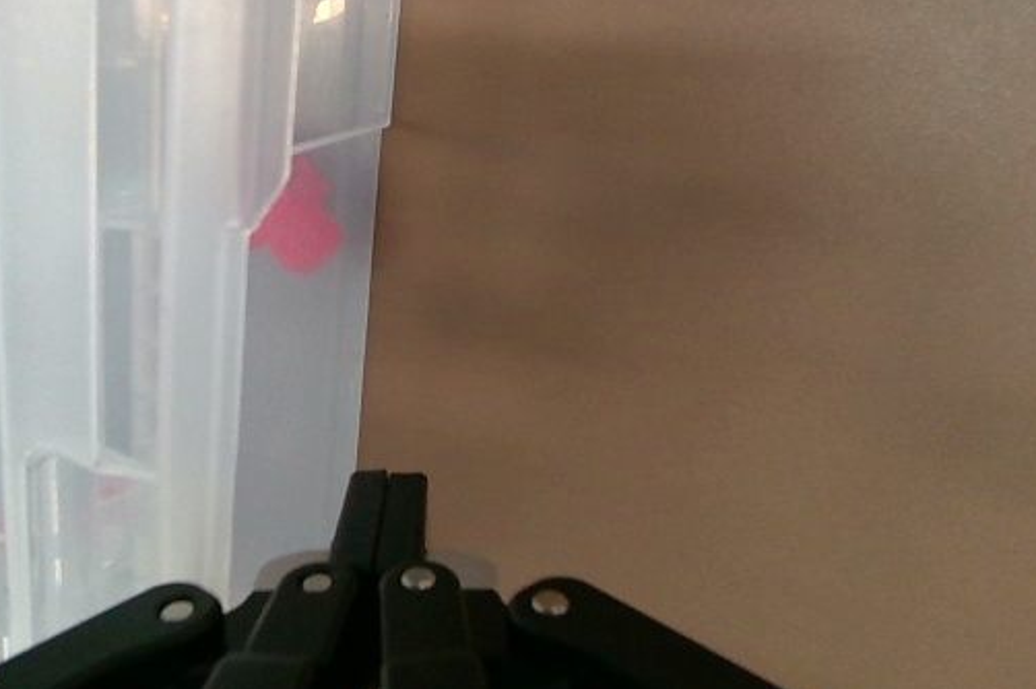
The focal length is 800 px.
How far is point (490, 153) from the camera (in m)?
0.290
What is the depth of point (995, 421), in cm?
24.1
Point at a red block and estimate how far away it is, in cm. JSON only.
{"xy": [296, 221], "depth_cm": 28.8}
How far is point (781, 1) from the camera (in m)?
0.244
